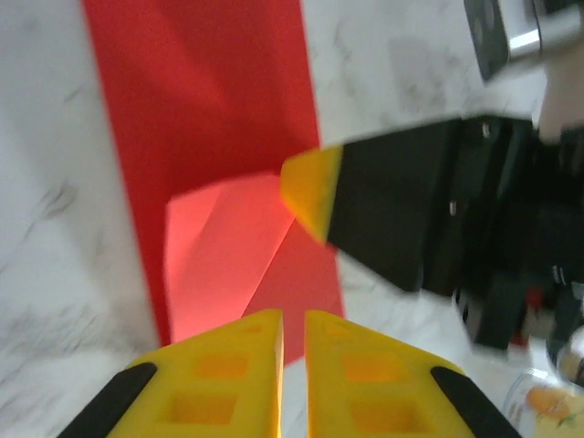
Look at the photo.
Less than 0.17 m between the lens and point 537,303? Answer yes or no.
yes
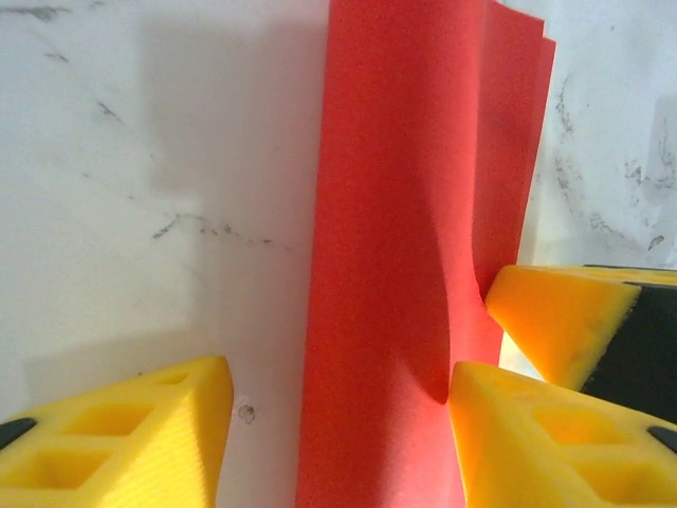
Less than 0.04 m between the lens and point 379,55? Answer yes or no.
no
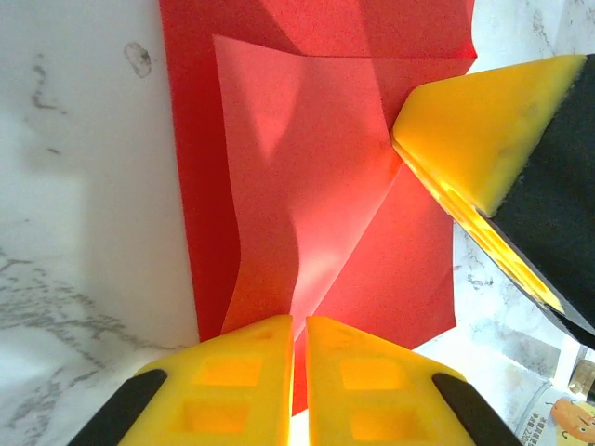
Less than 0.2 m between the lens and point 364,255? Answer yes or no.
yes
